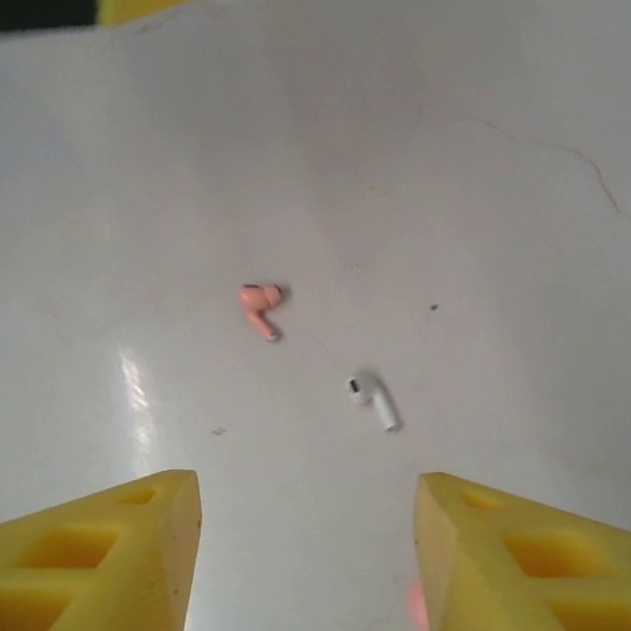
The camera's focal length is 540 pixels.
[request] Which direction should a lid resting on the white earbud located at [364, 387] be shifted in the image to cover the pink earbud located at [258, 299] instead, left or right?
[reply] left
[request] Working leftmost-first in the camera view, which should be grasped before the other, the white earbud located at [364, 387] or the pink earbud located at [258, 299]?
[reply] the pink earbud
